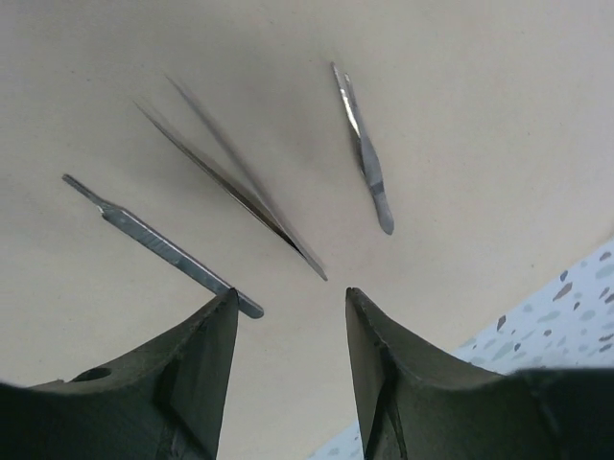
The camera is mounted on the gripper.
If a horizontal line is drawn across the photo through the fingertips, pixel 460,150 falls above it.
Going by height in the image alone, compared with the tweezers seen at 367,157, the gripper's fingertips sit lower.
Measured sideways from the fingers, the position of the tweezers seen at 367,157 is 1.4 inches right.
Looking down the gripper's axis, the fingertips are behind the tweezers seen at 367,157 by 2.7 inches.
